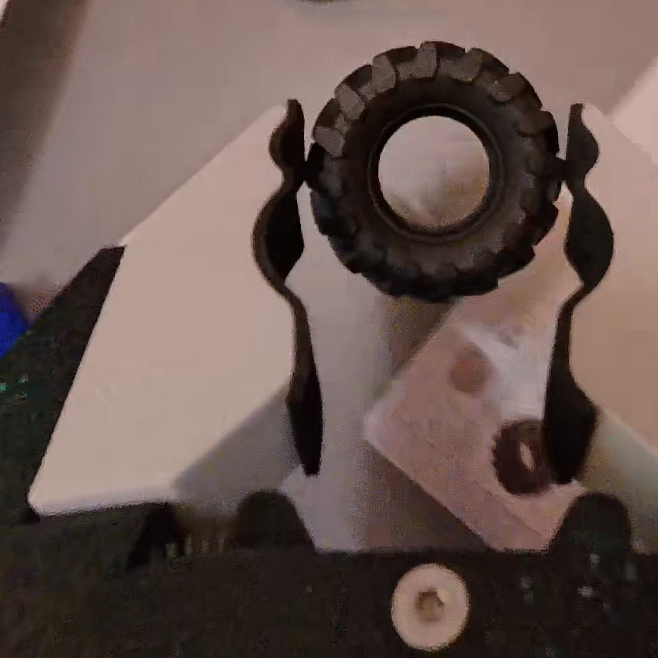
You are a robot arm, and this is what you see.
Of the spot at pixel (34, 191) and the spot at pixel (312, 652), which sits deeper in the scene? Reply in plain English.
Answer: Depth comparison of the spot at pixel (34, 191) and the spot at pixel (312, 652): the farther is the spot at pixel (34, 191).
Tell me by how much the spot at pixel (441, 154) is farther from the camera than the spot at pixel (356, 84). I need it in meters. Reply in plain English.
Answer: The depth gap between the spot at pixel (356, 84) and the farther spot at pixel (441, 154) is 0.092 m.
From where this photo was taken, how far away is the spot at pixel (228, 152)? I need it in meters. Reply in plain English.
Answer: Relative to the camera, the spot at pixel (228, 152) sits at a depth of 0.115 m.
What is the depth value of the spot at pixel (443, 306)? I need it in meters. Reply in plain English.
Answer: The spot at pixel (443, 306) sits 0.218 m from the camera.
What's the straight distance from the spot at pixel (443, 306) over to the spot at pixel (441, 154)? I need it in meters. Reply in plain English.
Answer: The estimated distance from the spot at pixel (441, 154) to the spot at pixel (443, 306) is 0.054 m.
